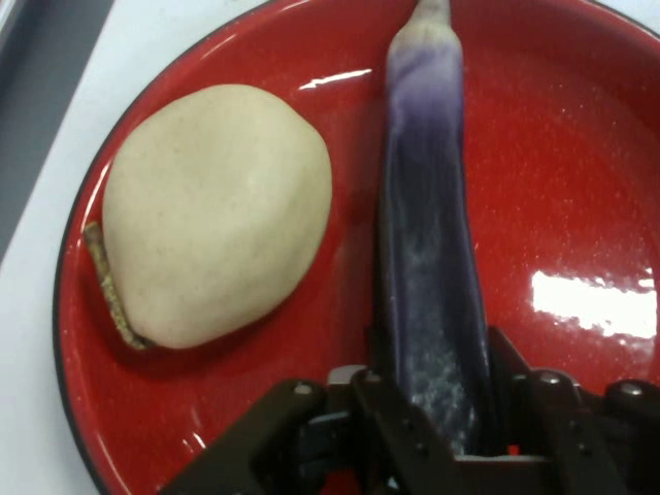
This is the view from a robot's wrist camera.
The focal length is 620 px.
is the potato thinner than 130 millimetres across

yes

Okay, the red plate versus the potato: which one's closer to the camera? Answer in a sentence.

Measured from the camera, the closer of the red plate and the potato is the potato.

